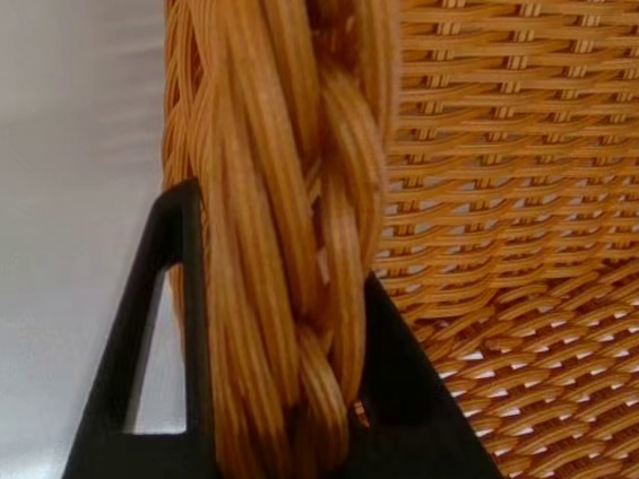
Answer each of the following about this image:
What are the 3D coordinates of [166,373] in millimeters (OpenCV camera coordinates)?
(-46, 41, 216)

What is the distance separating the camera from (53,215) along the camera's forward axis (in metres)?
0.175

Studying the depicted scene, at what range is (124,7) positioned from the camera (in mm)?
158

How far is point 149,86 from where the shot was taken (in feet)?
0.560

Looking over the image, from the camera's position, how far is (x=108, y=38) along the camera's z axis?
6.29 inches

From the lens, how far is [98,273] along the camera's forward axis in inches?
7.47

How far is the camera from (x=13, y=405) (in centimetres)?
19.8

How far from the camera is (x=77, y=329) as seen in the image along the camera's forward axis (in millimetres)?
195

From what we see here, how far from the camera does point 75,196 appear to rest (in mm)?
175

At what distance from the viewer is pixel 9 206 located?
0.168 m

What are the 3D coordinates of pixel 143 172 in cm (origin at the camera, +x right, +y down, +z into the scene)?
(-4.5, -1.7, 18.1)

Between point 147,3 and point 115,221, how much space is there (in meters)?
0.056

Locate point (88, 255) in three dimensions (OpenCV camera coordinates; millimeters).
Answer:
(-61, 4, 186)
